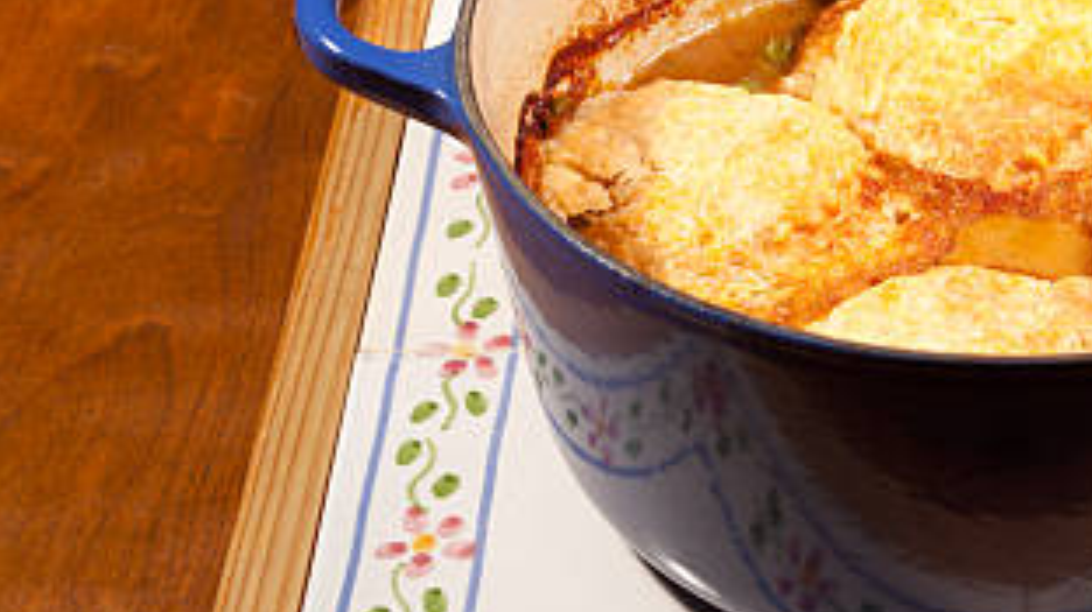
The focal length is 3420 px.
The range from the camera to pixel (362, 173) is 0.819 m.
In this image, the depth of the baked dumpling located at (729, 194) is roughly 0.726 m.
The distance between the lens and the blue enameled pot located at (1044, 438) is 0.602 m.
